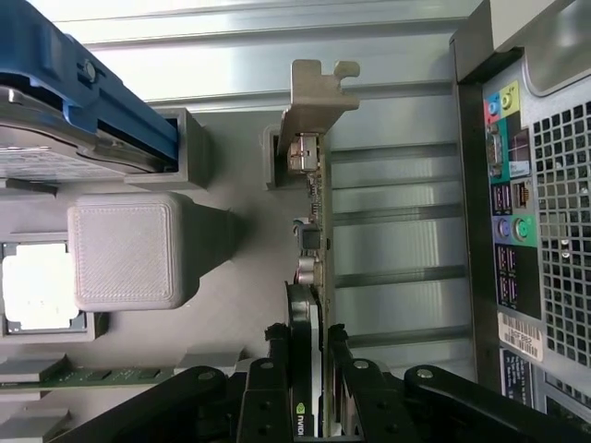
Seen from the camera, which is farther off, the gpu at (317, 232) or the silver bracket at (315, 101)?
the gpu
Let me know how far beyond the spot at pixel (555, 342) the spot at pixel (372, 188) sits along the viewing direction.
approx. 6.0cm
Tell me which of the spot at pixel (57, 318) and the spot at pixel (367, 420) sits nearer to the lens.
the spot at pixel (367, 420)
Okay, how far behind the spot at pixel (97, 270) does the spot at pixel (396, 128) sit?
approx. 14.7cm
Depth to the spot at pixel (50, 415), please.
approx. 22.3cm
